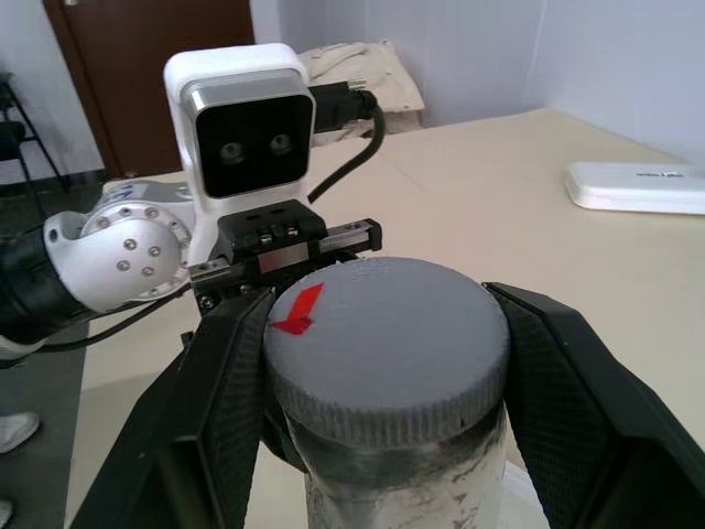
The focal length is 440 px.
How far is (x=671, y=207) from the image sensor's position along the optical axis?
496 millimetres

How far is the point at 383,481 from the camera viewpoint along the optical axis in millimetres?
75

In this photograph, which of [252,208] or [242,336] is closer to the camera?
[242,336]

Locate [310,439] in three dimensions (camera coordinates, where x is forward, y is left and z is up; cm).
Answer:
(7.7, 0.6, -3.1)

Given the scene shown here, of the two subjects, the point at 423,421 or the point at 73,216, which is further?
the point at 73,216

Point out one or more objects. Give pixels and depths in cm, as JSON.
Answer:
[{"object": "grey lid", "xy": [386, 343], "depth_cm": 7.9}]

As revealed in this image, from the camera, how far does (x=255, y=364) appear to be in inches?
3.12

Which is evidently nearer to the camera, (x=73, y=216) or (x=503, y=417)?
(x=503, y=417)

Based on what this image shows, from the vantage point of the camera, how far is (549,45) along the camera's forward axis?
0.77 meters

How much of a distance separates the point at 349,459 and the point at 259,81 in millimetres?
118

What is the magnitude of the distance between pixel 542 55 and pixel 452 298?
0.87m

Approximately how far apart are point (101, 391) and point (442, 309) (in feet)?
1.07

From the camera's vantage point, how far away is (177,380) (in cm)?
6.4

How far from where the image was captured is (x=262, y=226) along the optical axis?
16.0 centimetres

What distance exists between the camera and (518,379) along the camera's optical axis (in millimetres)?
80

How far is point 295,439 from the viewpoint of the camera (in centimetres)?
8.1

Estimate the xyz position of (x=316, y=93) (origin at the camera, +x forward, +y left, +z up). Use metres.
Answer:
(0.166, 0.011, 0.065)

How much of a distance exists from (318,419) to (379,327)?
0.02 m
